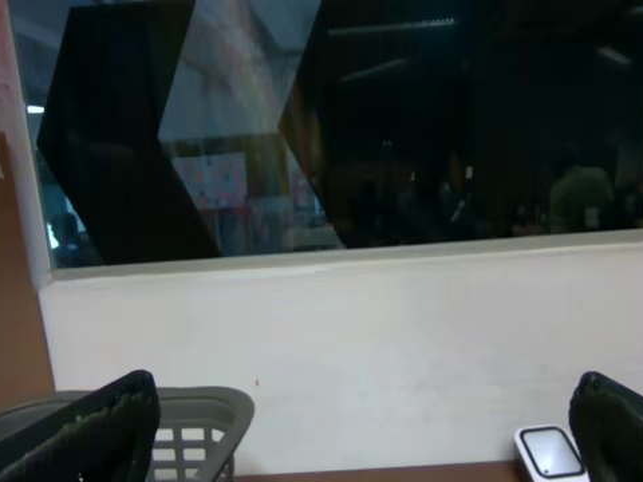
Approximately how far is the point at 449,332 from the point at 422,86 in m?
0.400

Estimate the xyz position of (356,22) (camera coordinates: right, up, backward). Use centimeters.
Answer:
(5.7, 34.6, -68.2)

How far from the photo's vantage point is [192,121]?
28.80 inches

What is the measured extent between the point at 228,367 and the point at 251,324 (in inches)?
3.32

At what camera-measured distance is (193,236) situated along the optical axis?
75.7 centimetres

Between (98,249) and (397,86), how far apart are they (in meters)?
0.573

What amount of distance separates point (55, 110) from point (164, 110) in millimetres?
182

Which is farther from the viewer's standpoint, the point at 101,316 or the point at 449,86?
the point at 101,316

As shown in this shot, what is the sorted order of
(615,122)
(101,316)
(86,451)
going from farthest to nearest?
(101,316), (615,122), (86,451)

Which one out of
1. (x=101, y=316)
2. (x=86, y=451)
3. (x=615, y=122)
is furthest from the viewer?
(x=101, y=316)

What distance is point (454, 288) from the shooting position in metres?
0.685

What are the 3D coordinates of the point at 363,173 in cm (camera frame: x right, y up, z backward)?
(7.0, 11.1, -71.3)

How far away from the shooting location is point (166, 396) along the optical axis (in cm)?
47.9

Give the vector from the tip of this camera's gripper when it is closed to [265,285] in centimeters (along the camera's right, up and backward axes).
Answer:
(-9.6, -3.9, -62.0)

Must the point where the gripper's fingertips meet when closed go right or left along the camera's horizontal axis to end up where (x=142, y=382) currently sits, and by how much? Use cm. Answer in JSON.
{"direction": "left", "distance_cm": 4.7}

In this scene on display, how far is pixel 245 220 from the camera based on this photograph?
29.30 inches

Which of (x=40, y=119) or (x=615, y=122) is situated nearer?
(x=615, y=122)

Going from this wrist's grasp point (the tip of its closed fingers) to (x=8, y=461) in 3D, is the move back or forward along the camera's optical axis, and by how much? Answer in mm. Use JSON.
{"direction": "back", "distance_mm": 31}

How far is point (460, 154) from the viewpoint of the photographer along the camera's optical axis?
69.2 centimetres

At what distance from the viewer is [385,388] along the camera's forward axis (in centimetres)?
71.5

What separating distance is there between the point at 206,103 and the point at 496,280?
54.9cm

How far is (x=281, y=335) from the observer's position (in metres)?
0.722

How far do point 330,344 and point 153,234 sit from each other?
0.352m

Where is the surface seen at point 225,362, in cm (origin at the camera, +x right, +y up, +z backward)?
(-15.7, -20.1, -73.7)

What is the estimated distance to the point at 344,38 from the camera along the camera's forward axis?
2.254ft

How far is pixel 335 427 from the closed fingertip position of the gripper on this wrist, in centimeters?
69.7

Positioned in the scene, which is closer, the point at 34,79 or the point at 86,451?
the point at 86,451
